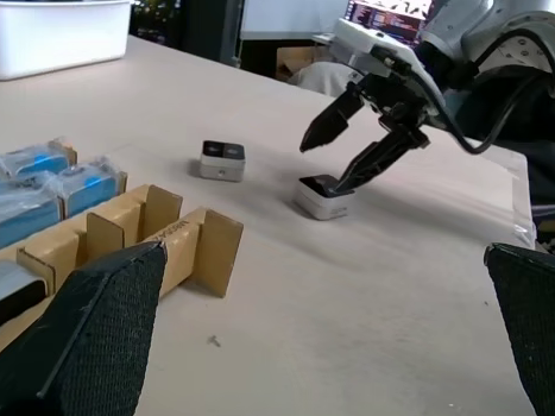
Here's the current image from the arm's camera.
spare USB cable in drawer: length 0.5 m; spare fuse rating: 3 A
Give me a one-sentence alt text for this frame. A robot arm's black gripper reaches for a small item on a pale table, with a divided cardboard box off to the left.
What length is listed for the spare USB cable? The spare USB cable is listed as 0.5 m long.
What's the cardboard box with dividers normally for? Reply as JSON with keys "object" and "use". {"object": "cardboard box with dividers", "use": "holding items in separate compartments for storage or shipping"}
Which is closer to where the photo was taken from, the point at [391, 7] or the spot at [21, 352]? The spot at [21, 352]
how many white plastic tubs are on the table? Just one
